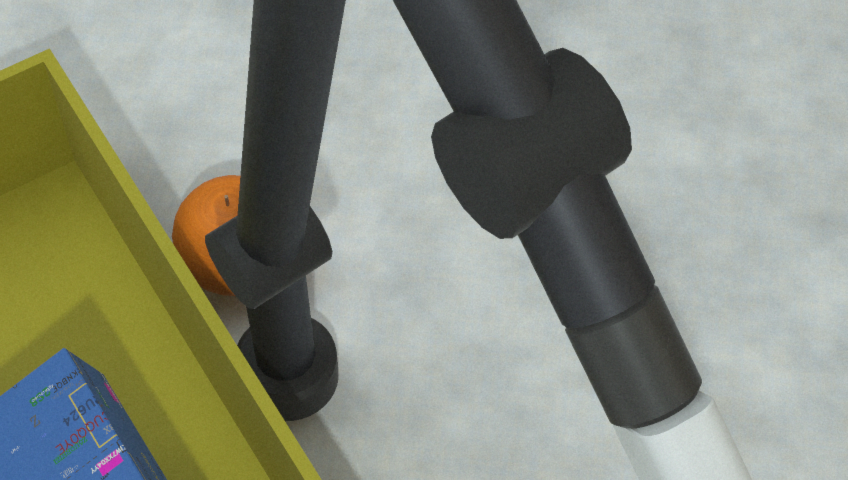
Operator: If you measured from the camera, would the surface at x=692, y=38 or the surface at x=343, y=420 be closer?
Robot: the surface at x=343, y=420
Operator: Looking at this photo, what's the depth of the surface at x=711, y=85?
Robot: ~126.5 centimetres
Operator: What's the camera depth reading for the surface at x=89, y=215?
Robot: ~119.9 centimetres
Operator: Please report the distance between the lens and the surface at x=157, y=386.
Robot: ~112.6 centimetres
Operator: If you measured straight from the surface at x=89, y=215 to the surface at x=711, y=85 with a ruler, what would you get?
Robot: ~47.5 centimetres
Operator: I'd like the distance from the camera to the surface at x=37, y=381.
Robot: ~97.1 centimetres
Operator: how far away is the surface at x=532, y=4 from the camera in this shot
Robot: ~130.7 centimetres
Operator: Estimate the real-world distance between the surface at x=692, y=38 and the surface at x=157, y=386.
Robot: ~49.3 centimetres
